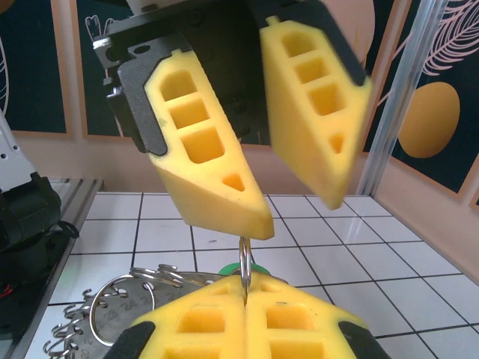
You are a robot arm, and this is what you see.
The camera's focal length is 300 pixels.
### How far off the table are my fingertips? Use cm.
26.8 cm.

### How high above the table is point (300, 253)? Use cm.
0.0 cm.

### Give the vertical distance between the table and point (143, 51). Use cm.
33.1 cm.

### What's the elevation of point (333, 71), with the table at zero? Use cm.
33.4 cm.

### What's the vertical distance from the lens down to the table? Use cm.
33.9 cm.

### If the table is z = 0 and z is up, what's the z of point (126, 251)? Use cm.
0.0 cm.

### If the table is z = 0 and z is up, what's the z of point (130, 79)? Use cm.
32.3 cm.

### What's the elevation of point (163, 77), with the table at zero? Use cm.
32.5 cm.

